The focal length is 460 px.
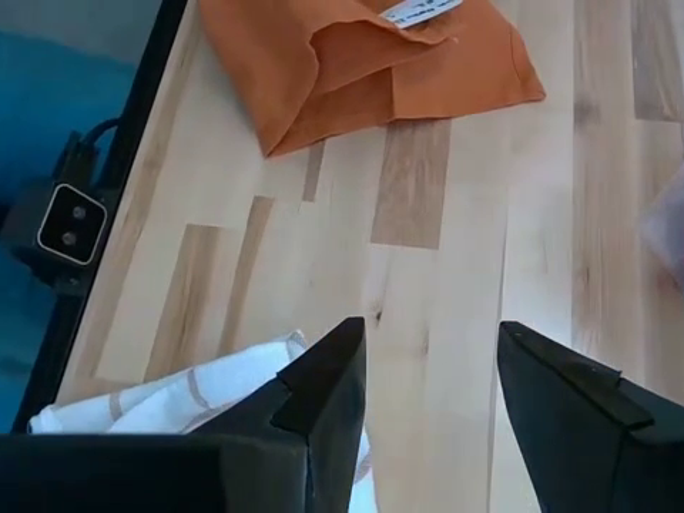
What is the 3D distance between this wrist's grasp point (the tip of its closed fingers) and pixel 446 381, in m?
0.186

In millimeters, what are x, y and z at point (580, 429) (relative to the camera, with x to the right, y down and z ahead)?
(36, 26, 65)

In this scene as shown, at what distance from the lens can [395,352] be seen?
289mm

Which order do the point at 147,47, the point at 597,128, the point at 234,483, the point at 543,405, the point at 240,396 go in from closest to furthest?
the point at 234,483
the point at 543,405
the point at 240,396
the point at 597,128
the point at 147,47

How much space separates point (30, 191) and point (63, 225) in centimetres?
2.7

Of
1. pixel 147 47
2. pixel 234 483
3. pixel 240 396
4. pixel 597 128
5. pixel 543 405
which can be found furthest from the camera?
pixel 147 47

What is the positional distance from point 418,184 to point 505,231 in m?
0.069

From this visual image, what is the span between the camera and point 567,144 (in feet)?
1.041

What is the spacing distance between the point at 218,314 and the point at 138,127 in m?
0.168

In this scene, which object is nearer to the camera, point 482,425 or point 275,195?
point 482,425

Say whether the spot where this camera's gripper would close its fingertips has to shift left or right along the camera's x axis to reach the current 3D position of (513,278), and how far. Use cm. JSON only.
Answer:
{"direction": "right", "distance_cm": 9.1}

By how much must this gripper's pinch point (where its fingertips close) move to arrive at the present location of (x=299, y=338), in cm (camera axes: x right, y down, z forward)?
(-4.7, 3.3, 18.9)

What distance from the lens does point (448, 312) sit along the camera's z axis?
0.958ft

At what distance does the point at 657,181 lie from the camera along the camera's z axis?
299mm

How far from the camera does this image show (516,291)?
28.9 centimetres

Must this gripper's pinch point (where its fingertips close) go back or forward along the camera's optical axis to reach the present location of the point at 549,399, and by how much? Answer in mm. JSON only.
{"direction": "back", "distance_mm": 33}

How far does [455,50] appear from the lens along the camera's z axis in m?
0.319

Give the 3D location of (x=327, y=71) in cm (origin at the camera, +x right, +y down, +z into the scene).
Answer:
(-0.9, -12.3, 30.8)

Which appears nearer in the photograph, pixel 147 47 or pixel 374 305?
pixel 374 305

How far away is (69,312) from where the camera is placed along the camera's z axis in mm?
329

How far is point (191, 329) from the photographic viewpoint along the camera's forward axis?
1.031 ft

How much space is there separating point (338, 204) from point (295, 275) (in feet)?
0.193

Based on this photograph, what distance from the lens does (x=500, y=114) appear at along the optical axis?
33.2 centimetres

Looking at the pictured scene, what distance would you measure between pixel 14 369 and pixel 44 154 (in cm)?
29.8

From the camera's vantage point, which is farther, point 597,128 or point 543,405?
point 597,128

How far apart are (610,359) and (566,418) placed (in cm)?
24.0

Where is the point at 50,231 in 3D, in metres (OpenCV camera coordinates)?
(-0.176, -0.015, 0.297)
